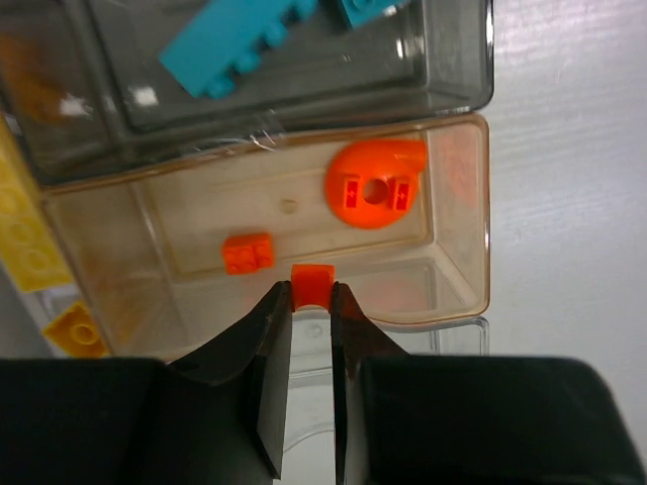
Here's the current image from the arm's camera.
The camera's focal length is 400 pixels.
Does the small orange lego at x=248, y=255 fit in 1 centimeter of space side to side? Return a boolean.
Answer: False
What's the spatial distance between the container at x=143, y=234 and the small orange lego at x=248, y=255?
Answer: Just about 5.6 centimeters.
